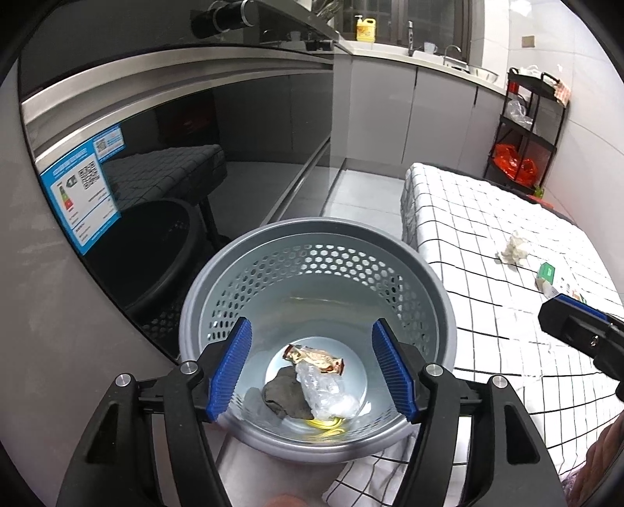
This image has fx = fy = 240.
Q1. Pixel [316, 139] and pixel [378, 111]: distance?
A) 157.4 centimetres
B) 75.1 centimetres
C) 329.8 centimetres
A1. B

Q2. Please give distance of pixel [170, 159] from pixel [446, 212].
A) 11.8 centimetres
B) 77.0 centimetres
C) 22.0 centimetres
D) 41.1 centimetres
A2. D

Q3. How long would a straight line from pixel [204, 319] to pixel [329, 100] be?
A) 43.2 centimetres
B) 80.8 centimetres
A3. B

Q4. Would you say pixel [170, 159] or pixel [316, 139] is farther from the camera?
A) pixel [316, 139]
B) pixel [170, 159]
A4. A

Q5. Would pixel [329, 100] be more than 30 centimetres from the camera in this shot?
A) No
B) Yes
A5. B

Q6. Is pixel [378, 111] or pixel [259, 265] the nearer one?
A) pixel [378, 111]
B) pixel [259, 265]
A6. B

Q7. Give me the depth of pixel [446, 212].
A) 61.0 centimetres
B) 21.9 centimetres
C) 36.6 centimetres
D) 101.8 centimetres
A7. C

